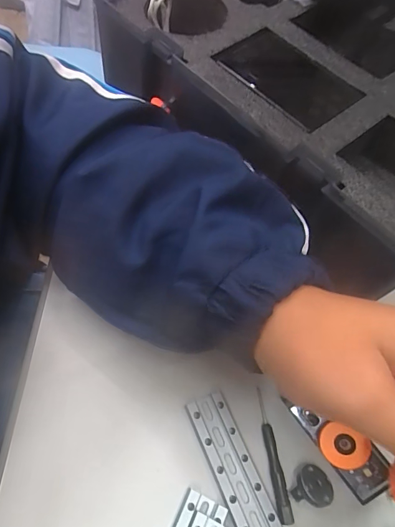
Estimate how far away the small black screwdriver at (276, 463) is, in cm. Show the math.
Edges: (256, 386), (288, 525)
True span parallel to the image plane ≈ 8.5 cm
Span in pixels = sqrt((288 - 256)^2 + (525 - 386)^2) = 143 px
Focal length ≈ 370 px
Distance = focal length * true span / span in pixels = 370 * 8.5 / 143 = 22.0 cm
